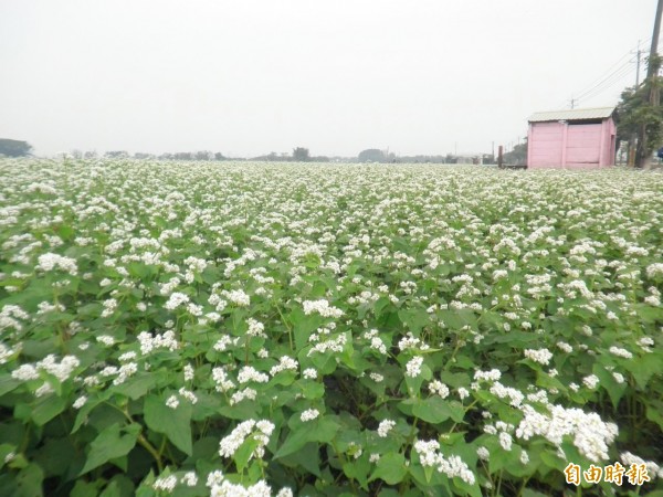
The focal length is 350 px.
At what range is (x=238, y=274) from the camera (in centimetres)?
390

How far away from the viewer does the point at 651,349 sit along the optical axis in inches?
106

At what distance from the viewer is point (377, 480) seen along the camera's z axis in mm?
2439

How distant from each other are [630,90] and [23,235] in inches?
2341

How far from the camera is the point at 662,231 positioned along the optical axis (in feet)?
19.7

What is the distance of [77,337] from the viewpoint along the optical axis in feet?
8.16

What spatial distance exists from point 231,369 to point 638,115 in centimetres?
3224

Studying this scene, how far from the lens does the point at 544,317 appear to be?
3.30 meters

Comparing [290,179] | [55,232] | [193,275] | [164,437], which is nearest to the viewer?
[164,437]

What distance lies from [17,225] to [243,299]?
356cm

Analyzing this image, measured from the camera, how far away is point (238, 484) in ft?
4.75

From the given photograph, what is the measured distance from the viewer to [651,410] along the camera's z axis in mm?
2551

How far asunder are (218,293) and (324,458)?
183 cm

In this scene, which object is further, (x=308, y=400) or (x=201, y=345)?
(x=201, y=345)

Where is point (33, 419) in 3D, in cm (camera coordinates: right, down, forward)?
(-151, 87, 176)

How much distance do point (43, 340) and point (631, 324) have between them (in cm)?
452

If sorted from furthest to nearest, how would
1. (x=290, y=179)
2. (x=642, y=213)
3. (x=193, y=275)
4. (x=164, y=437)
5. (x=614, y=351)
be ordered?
1. (x=290, y=179)
2. (x=642, y=213)
3. (x=193, y=275)
4. (x=614, y=351)
5. (x=164, y=437)

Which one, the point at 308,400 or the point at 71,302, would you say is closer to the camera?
the point at 308,400

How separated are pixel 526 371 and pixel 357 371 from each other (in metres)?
1.66

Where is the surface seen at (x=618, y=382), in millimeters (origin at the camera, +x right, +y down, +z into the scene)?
(2028, 950, 2457)

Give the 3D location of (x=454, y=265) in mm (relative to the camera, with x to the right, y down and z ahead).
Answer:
(1584, 220, 4465)

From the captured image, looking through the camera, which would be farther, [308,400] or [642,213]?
[642,213]

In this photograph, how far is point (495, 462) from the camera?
5.85 feet
